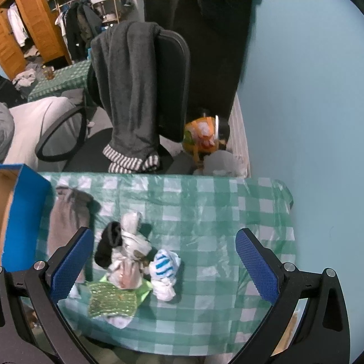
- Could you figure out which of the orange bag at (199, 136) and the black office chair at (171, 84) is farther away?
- The orange bag.
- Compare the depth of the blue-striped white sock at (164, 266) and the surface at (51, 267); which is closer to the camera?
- The surface at (51, 267).
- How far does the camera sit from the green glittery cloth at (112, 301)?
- Roughly 8.9 in.
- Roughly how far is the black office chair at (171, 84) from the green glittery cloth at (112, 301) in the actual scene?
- Roughly 19.8 in.
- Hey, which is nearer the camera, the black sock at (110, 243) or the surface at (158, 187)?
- The black sock at (110, 243).
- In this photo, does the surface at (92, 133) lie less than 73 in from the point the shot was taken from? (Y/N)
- Y.
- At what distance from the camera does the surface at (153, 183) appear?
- Roughly 14.1 in.
